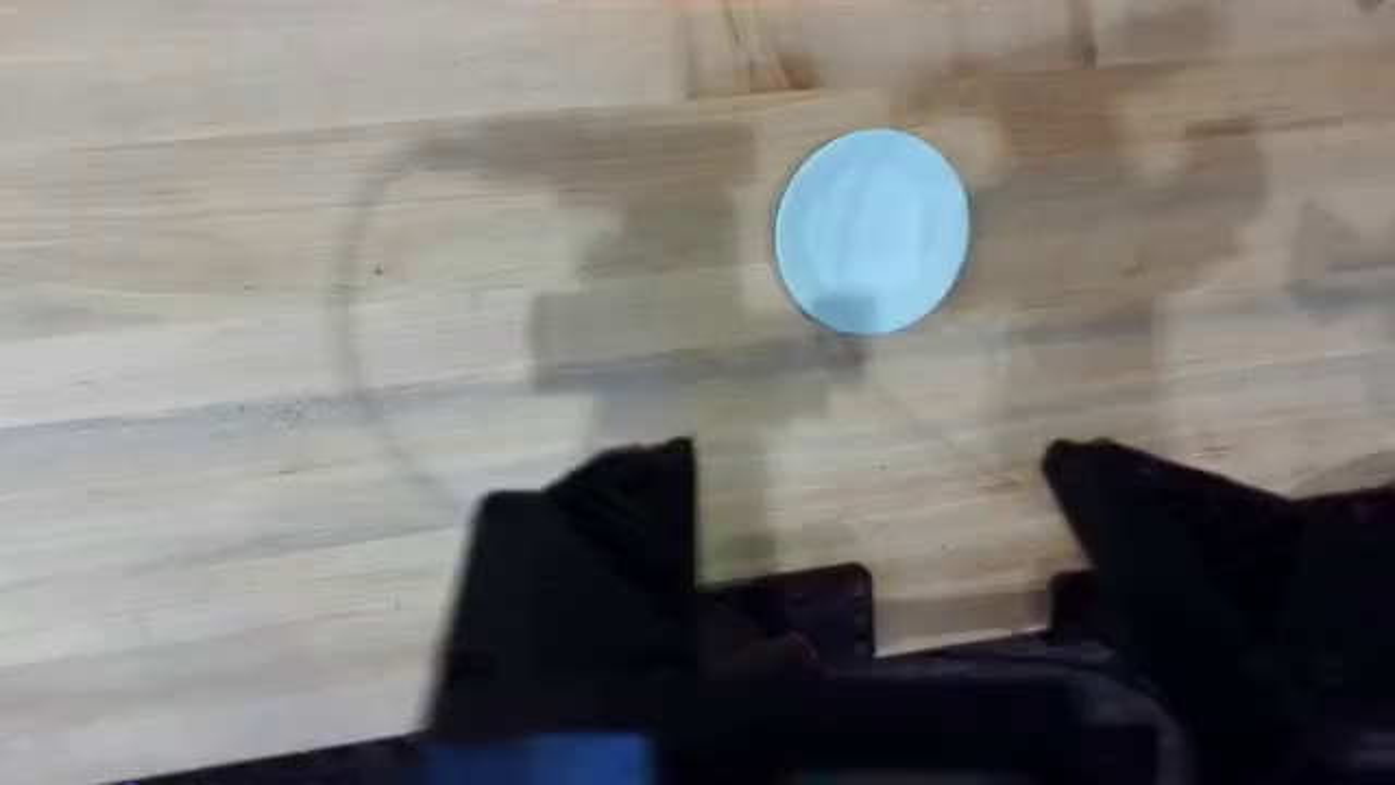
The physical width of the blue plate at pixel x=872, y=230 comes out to 11.6 centimetres.
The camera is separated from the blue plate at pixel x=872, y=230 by 45.8 centimetres.
